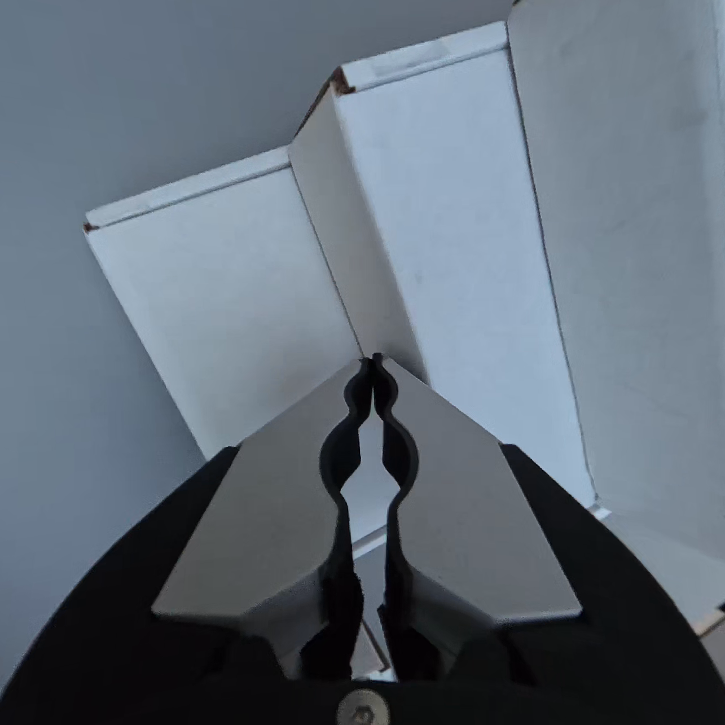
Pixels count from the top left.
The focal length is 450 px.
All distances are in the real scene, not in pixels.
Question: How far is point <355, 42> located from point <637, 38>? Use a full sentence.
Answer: The 3D distance between point <355, 42> and point <637, 38> comes to 152 millimeters.

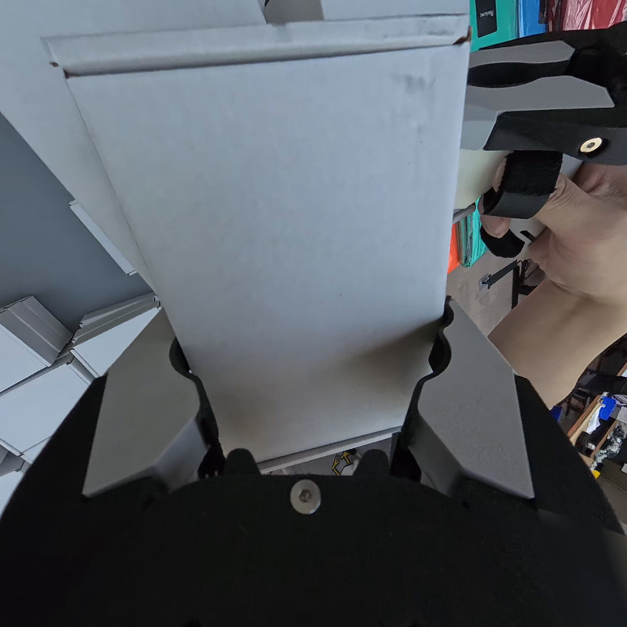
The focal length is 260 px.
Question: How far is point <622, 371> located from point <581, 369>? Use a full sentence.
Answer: The 3D distance between point <622, 371> and point <581, 369> comes to 5559 millimeters.

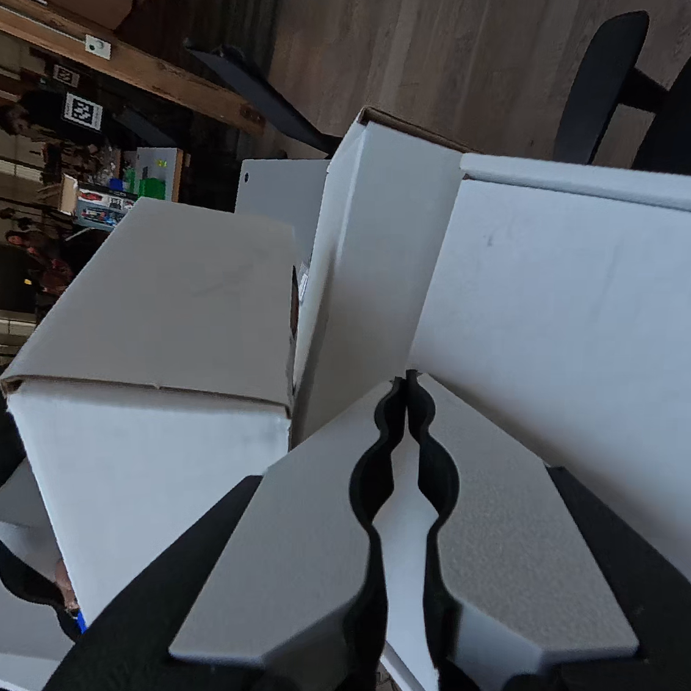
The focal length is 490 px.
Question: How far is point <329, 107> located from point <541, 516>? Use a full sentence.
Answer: The 3D distance between point <329, 107> and point <541, 516> comes to 3417 millimeters.

